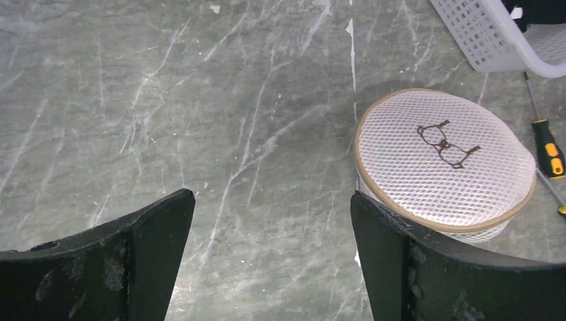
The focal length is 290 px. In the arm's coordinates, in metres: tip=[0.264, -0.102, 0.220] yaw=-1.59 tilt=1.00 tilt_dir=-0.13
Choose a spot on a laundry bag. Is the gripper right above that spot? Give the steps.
Laundry bag: at (444, 163)
Spot straight below the gripper: (248, 193)
Offset right in the image ≈ 0.172 m
Offset up in the image ≈ 0.029 m
Image right, in the arm's axes = (cos(yaw), sin(yaw)) = (cos(-1.59), sin(-1.59)) = (-0.019, -1.000)
Image up, in the arm's axes = (-sin(yaw), cos(yaw)) = (1.000, -0.019)
Move = offset right × image right + offset up × image up = 0.172 × (-0.019, -1.000) + 0.029 × (1.000, -0.019) = (0.026, -0.173) m
Goal = tip + move = (0.264, -0.102) + (0.026, -0.173) = (0.290, -0.275) m
Length of the move = √(0.026² + (-0.173)²) = 0.175 m
Lined up (within 0.02 m)? 0.175 ≥ 0.02, so no
